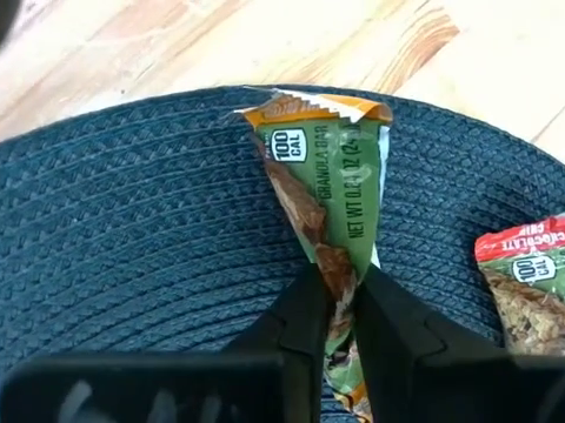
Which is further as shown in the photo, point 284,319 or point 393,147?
point 393,147

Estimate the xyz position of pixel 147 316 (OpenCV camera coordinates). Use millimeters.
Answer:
(-37, 29, 108)

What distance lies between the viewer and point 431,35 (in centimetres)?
11.2

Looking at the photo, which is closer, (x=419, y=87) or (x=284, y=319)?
(x=284, y=319)

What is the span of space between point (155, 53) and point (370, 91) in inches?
2.35

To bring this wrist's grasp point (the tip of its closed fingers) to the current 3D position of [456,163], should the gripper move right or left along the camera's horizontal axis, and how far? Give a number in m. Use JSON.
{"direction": "right", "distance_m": 0.036}

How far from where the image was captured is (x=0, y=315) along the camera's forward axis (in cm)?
10.3

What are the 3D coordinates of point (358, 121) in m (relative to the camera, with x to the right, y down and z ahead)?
(0.017, -0.020, 0.085)

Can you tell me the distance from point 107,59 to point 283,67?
4.5 centimetres

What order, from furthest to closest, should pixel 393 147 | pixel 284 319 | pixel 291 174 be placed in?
pixel 393 147 → pixel 291 174 → pixel 284 319

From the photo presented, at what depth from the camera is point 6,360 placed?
0.104 m

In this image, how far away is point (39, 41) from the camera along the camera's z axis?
98mm

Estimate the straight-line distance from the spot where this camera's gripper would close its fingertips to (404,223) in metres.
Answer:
0.027

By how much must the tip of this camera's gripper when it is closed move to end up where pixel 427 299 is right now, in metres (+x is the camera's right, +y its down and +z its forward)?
(0.029, 0.008, 0.010)

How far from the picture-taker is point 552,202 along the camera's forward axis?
0.397 feet

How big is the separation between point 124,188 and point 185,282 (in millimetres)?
30

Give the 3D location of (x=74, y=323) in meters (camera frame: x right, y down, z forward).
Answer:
(-0.056, 0.030, 0.105)

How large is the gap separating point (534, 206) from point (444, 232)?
0.110ft

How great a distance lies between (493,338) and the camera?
0.402ft

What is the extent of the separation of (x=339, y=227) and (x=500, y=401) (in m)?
0.054

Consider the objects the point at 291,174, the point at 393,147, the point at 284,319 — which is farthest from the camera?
the point at 393,147

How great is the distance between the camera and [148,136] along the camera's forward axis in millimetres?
102

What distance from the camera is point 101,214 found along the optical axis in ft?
0.337

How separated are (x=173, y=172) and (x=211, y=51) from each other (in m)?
0.034

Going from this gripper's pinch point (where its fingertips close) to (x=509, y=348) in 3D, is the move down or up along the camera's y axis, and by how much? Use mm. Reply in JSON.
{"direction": "down", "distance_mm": 25}

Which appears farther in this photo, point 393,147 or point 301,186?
point 393,147

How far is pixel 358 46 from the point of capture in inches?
4.31
